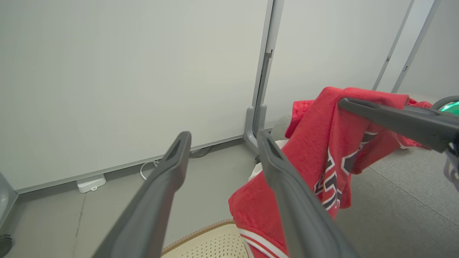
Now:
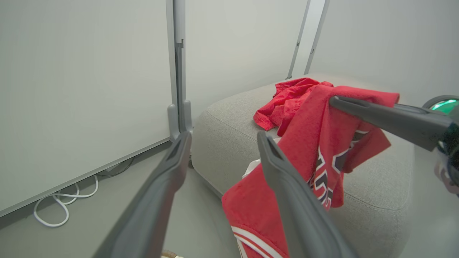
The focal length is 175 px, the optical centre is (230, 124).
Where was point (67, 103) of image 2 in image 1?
[181, 94]
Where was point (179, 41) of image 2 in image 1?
[269, 51]
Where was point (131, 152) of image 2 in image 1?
[212, 141]
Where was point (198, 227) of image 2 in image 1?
hidden
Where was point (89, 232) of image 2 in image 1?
[176, 196]
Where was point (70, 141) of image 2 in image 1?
[176, 123]
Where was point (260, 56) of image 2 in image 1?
[342, 70]
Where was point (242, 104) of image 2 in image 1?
hidden
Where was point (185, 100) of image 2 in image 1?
[263, 104]
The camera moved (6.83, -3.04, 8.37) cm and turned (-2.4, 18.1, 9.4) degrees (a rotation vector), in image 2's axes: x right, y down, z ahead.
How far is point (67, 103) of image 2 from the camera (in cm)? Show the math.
Same point in image 1: (181, 94)
Lens distortion: too large to triangulate
Estimated depth ≈ 47.5 cm
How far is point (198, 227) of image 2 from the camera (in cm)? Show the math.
Same point in image 1: hidden, so can't triangulate
Estimated depth ≈ 55.0 cm
